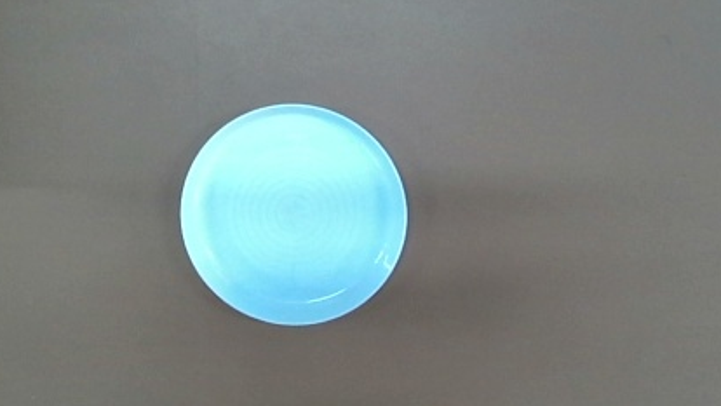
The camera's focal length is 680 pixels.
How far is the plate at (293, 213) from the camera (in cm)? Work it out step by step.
Real size: about 18.8 cm
Edges: (181, 215), (406, 215)
Size in pixels = 406 - 181 = 225 px
Depth = focal length * real size / size in pixels = 680 * 18.8 / 225 = 56.8 cm
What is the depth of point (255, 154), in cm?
55.9
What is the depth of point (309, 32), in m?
0.538
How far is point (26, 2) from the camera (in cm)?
54.1
